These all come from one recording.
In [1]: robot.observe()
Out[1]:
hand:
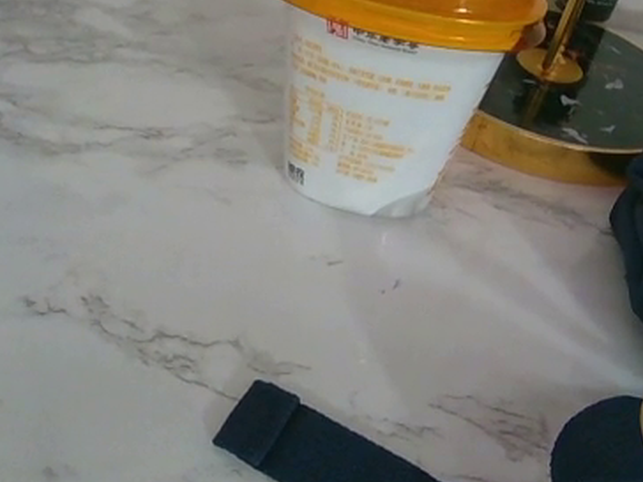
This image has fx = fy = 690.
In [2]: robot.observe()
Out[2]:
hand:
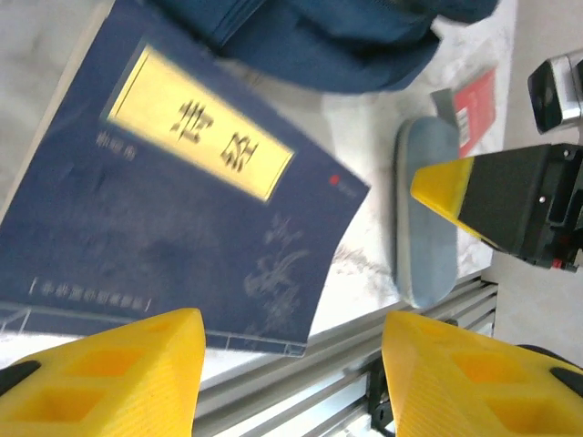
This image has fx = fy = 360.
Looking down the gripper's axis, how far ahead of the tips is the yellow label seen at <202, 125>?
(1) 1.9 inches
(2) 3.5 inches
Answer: 2
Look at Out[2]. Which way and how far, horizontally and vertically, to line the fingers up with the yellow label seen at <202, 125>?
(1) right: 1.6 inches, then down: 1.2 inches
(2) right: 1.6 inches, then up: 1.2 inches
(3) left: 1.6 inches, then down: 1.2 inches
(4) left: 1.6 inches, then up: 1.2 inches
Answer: 4
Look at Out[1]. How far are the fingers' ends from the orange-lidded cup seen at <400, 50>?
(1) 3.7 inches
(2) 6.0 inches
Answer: 2
